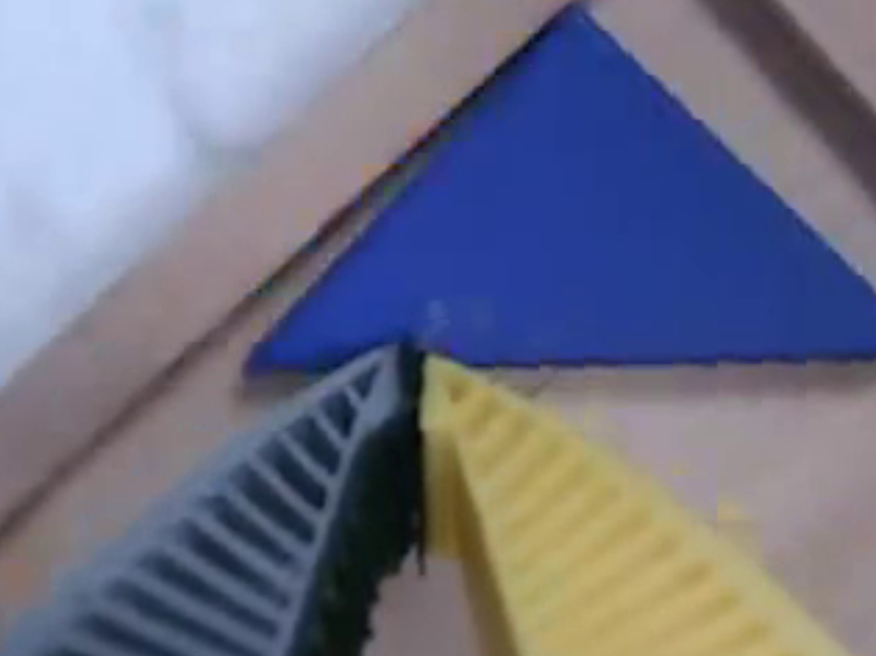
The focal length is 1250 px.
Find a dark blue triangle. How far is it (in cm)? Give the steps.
Location: (593, 232)
Opposite edges: (579, 9), (588, 362)
Size in the image = √((588 − 579)² + (362 − 9)²) = 353 px
Actual size ≈ 3.6 cm
Distance from the camera = focal length × actual size ÷ size in the image = 1250 × 3.6 ÷ 353 = 12.7 cm
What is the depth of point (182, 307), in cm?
12.7
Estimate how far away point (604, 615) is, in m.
0.093
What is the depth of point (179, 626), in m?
0.092
